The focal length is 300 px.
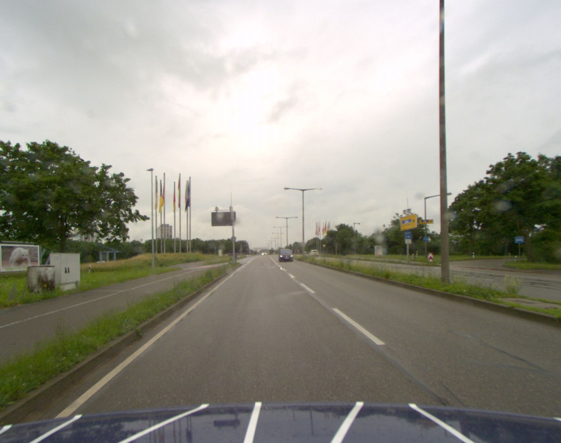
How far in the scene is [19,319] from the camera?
6.39 meters

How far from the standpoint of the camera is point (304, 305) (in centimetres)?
879

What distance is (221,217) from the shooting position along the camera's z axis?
3187 centimetres

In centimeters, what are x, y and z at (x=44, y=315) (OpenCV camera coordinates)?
(-592, 234, 685)

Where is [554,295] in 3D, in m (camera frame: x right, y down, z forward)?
(8.75, 2.46, 10.19)

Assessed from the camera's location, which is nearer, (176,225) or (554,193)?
(554,193)

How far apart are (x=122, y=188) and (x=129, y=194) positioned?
0.95 m

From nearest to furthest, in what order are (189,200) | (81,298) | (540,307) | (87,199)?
1. (540,307)
2. (81,298)
3. (87,199)
4. (189,200)

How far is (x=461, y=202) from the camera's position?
60.5 m

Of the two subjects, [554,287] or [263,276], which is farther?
[263,276]

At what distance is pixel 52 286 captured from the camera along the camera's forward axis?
9.13 metres

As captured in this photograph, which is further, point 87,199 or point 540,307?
point 87,199

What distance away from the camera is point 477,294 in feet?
27.0

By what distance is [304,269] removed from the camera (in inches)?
949

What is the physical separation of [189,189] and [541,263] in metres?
64.5

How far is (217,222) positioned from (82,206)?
495 inches

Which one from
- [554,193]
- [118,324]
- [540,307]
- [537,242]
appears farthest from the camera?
[537,242]

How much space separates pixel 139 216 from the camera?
31.9 m

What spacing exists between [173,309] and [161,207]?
71.3 metres

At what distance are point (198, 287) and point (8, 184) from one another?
21105 mm

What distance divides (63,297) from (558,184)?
1556 inches

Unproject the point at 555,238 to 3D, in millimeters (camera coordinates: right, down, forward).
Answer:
(30970, 2143, 36649)

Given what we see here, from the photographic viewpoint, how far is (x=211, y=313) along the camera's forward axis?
314 inches
